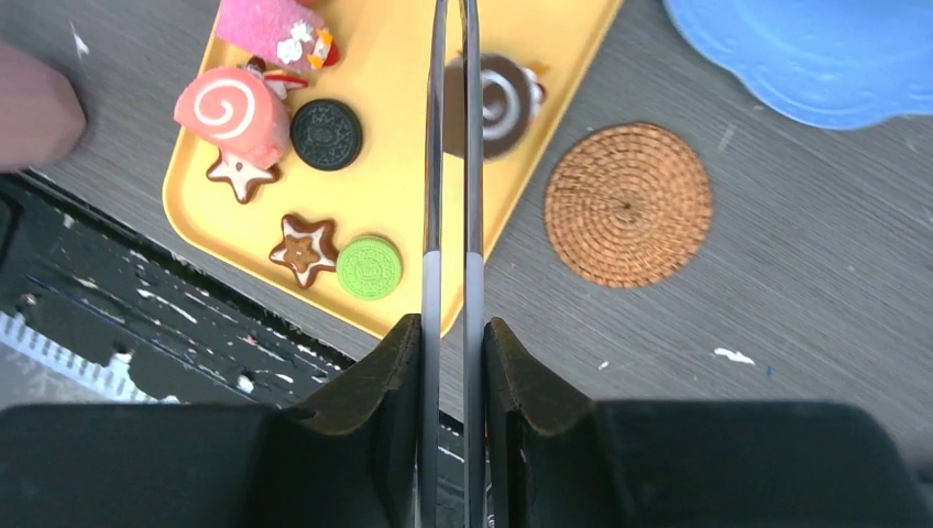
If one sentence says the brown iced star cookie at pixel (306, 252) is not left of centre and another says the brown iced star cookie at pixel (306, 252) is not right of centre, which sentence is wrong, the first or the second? the first
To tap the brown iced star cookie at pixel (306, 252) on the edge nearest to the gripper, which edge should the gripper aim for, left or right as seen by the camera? right
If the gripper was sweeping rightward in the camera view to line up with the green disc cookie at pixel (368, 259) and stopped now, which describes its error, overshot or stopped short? overshot
